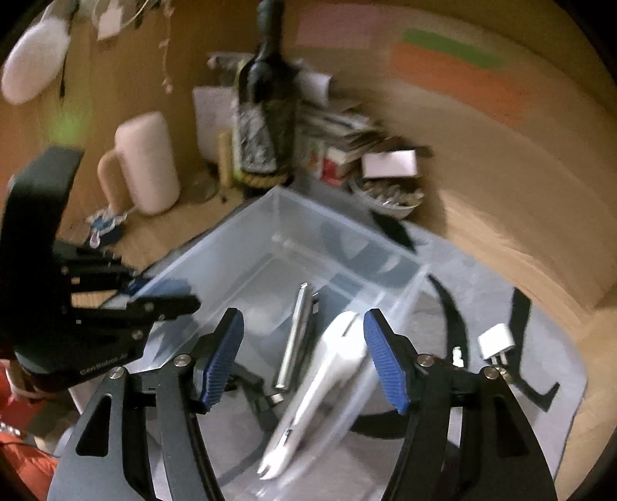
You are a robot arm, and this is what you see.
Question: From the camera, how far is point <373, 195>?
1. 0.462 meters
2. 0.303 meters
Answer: 2

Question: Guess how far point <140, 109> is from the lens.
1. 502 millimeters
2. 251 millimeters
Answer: 2

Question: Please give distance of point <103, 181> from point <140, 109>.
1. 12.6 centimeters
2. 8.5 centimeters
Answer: 1

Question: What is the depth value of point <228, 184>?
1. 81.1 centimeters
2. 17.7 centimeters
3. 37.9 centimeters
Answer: 3

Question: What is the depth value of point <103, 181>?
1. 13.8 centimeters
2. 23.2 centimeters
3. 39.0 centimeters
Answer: 2

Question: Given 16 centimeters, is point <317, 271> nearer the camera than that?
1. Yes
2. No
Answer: 2

